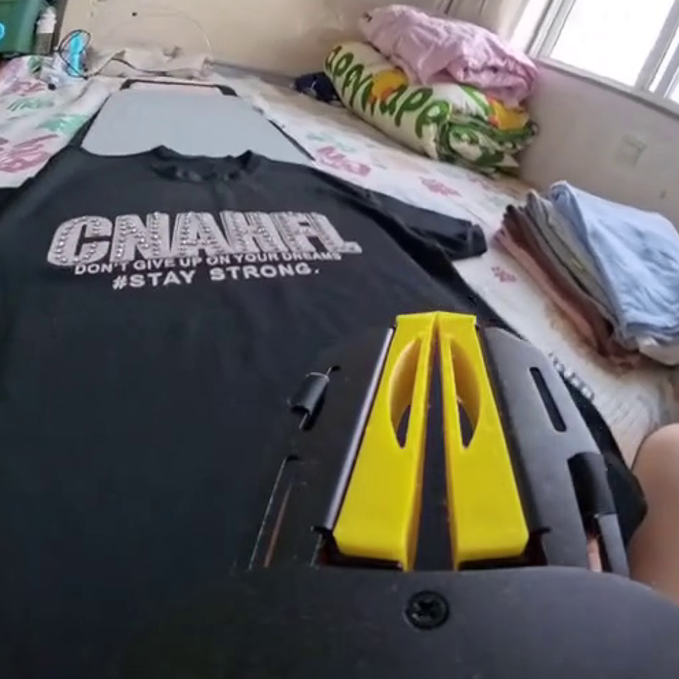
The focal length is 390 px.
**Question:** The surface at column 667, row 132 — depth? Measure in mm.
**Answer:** 1356 mm

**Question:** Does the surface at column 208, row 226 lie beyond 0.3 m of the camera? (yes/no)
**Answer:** yes

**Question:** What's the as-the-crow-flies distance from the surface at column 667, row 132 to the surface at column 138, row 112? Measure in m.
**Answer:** 2.558 m

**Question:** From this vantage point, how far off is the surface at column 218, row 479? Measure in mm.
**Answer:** 390 mm

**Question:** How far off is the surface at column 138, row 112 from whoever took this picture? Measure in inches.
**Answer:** 50.2 in

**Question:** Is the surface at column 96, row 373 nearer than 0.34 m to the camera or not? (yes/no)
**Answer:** no

